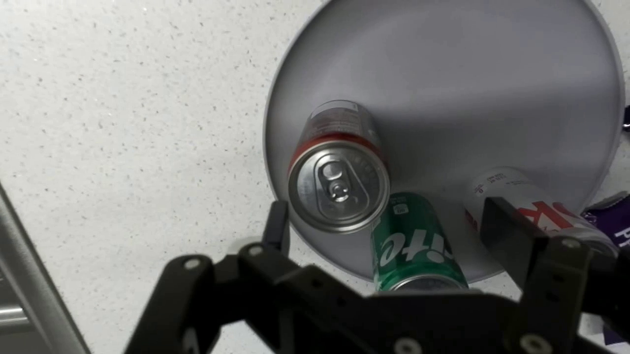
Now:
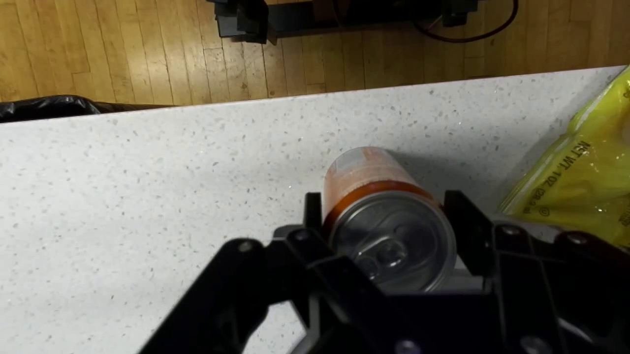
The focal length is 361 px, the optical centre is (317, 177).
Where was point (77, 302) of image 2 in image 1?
[82, 29]
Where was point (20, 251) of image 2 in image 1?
out of view
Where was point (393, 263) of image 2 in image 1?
moved
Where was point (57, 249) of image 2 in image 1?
out of view
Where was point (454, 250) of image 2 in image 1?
on the gripper
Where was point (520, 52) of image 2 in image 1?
out of view
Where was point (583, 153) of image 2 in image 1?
out of view
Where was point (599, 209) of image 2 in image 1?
out of view
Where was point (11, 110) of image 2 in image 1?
out of view
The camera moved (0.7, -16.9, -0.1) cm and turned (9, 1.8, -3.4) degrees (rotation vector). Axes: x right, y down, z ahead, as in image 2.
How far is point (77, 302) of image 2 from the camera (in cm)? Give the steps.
Match in image 1: (82, 29)
Lens distortion: small
Corrected for the turn = (82, 29) rotated by (-9, -1.8, 3.4) degrees = (86, 76)
Shift in y = 76 − 302 = -226 px
Pixels from centre = 76 − 177 = -101 px
Depth = (focal length × move down − pixels from centre × move ahead) ÷ shift = (361 × (-16.9) − (-101) × (-0.1)) ÷ (-226) = (-6100.9 − 10.1) ÷ (-226) = -6111 ÷ (-226) = 27.0 cm
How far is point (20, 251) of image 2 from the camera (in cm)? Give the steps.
Match in image 1: out of view, so can't triangulate
Depth by eye ≈ 26.3 cm
